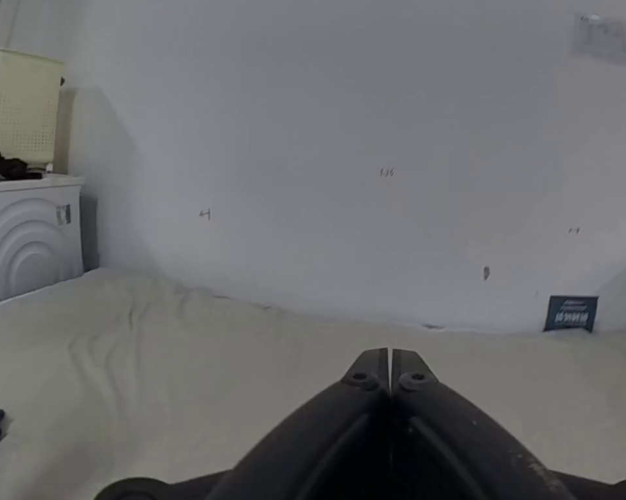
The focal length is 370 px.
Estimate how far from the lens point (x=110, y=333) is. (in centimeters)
approx. 87.9 cm
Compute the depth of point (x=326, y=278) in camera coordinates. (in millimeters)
approx. 1210 mm
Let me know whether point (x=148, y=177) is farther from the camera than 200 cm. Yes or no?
no
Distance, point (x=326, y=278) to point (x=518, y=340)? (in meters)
approx. 0.631 m
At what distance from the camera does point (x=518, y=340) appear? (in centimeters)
approx. 95.3 cm
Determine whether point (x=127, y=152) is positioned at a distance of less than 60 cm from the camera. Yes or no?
no
